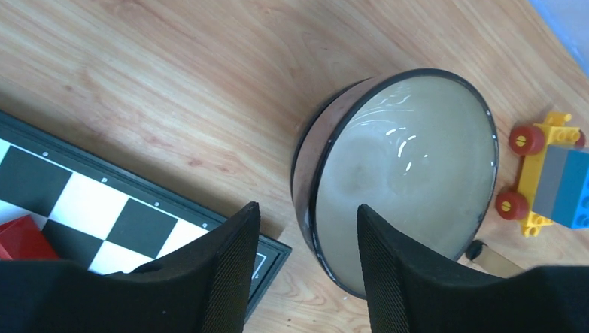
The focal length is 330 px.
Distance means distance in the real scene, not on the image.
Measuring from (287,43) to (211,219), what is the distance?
138 mm

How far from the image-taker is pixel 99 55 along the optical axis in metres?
0.213

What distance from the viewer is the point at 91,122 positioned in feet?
0.730

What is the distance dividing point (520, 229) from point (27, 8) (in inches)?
17.59

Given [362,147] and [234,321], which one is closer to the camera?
[234,321]

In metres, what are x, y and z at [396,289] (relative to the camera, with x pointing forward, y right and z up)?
(0.077, 0.024, -0.030)

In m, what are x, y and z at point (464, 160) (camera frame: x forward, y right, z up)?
(0.188, 0.101, 0.004)

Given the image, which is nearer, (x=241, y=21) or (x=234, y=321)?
(x=234, y=321)

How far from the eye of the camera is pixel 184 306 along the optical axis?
60mm

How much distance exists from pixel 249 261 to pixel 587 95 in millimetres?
366

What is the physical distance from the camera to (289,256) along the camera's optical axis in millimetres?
280

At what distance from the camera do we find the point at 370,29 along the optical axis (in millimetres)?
243

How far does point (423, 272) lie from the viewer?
69mm

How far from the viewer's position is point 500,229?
0.322 meters

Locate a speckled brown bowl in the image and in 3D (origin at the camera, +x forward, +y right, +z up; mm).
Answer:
[405, 180], at (202, 70, -9)

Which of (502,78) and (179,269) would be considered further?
(502,78)

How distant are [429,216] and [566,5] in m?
0.215

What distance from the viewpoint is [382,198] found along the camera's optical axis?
0.673 feet

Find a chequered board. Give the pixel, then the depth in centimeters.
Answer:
[74,202], 21.4 centimeters
